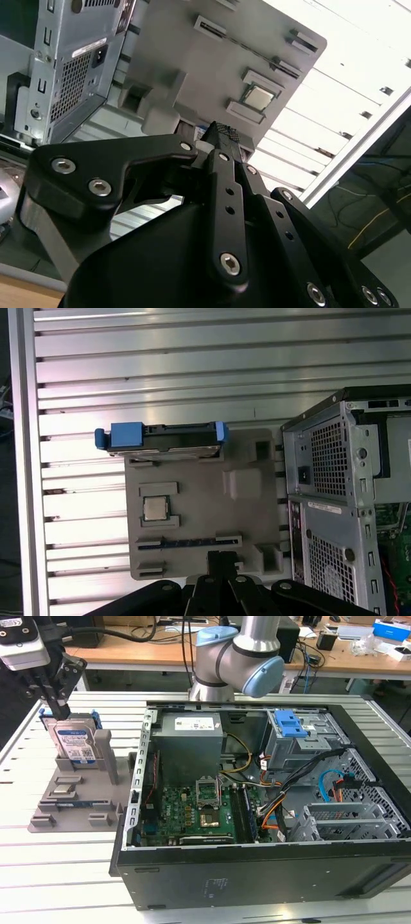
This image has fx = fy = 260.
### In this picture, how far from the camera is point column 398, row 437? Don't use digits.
twenty-two centimetres

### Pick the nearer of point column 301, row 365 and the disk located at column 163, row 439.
the disk located at column 163, row 439

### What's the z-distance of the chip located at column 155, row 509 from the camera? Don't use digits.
thirty-six centimetres

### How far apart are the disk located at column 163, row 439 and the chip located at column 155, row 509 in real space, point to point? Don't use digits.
sixteen centimetres

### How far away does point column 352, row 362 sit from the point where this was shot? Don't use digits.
thirty-nine centimetres

